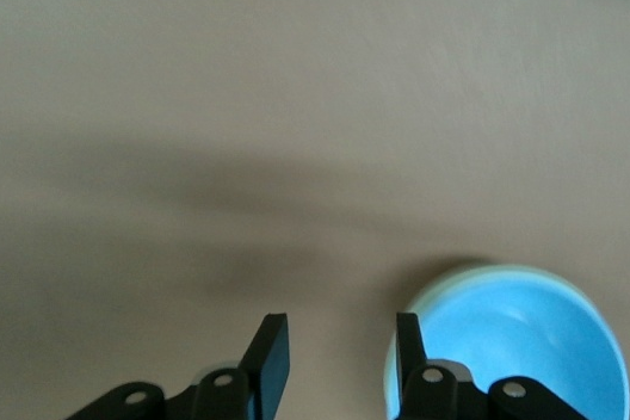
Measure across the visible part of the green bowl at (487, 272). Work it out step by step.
Real size ≈ 13.1 cm
Edge pixels: (418, 295), (627, 373)
Size in the image = √((627 - 418)² + (373 - 295)²) = 223 px
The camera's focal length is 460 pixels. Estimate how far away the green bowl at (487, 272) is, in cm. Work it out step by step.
Distance = focal length × real size / size in the image = 460 × 13.1 / 223 = 27.0 cm
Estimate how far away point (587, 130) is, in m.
0.304
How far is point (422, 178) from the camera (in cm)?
30.4
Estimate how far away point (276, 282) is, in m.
0.309
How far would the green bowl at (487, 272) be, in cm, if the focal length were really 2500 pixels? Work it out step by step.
Distance = focal length × real size / size in the image = 2500 × 13.1 / 223 = 146.9 cm
